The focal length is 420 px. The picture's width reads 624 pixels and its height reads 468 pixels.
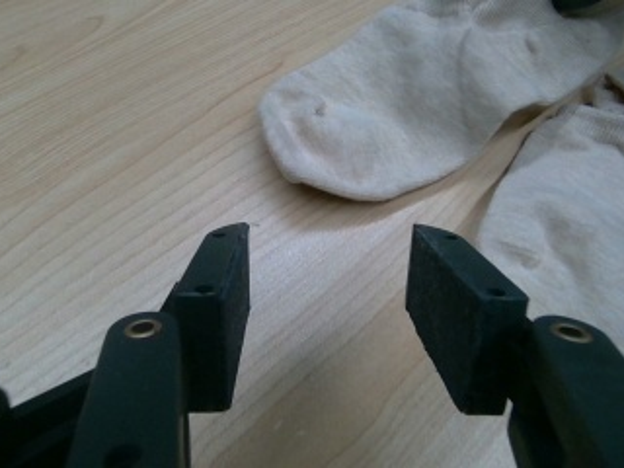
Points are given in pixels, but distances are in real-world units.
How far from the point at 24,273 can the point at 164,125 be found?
3.23 inches

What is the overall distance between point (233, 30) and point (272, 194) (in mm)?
109

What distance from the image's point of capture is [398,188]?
170 mm

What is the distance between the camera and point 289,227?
0.522ft

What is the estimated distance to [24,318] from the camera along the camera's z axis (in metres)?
0.14

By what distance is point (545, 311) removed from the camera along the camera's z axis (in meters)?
0.15

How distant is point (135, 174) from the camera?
16.8 centimetres

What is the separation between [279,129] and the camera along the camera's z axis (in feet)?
0.56

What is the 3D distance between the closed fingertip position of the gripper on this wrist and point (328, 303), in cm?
3.5

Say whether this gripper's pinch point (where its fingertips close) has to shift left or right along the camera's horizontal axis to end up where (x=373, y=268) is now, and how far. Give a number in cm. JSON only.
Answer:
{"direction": "right", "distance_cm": 1.8}

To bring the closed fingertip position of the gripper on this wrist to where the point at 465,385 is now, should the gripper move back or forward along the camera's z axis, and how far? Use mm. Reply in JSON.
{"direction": "back", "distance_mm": 37}

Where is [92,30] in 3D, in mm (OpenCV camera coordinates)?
(-116, -108, 216)

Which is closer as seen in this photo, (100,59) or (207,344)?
(207,344)

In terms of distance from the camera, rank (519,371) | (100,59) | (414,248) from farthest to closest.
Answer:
(100,59)
(414,248)
(519,371)

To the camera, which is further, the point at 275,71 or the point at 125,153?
the point at 275,71

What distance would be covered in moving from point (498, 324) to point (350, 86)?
0.14m

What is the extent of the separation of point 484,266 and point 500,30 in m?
0.15

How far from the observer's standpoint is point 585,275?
0.507ft

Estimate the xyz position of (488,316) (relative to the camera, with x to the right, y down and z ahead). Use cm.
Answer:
(2.9, 1.4, 7.2)

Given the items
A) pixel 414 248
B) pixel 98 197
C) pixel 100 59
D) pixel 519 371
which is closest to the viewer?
pixel 519 371

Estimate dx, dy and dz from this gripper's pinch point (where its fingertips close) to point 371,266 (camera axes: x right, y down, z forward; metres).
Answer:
(0.018, 0.004, 0.039)

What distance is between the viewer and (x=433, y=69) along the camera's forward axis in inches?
7.29

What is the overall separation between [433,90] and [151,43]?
5.60 inches

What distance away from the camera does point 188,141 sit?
0.18 m

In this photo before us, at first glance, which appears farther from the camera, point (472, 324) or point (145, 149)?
point (145, 149)

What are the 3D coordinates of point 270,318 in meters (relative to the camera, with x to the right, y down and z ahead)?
(-0.014, 0.028, 0.141)

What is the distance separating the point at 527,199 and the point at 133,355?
0.16 metres
